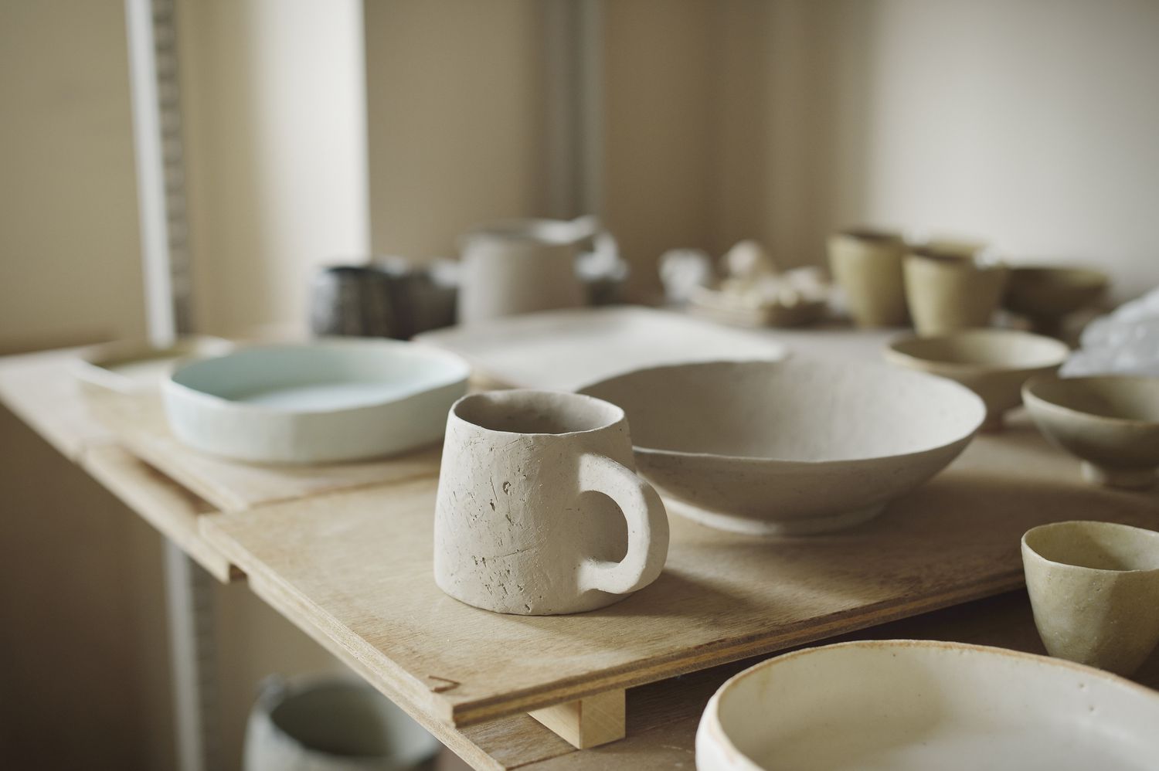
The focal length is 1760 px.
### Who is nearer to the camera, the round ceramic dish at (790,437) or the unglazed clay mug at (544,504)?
That's the unglazed clay mug.

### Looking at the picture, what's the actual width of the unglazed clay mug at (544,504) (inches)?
Approximately 4.5 inches.

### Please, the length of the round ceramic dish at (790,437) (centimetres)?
Somewhere around 22.6 centimetres.

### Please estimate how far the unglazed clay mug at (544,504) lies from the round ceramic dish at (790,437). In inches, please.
Estimated: 10.3 inches.

